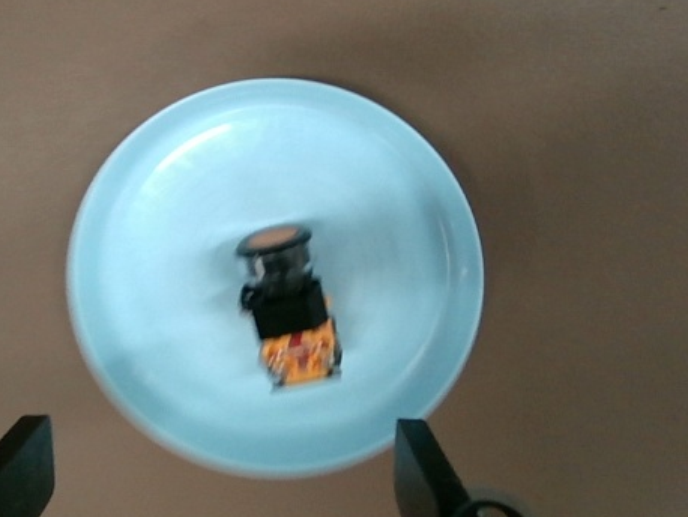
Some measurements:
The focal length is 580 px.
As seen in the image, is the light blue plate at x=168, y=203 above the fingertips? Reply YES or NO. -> YES
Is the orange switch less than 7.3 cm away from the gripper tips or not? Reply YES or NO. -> NO
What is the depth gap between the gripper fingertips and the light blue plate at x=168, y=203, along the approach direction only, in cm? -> 10.6 cm
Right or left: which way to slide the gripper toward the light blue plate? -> left
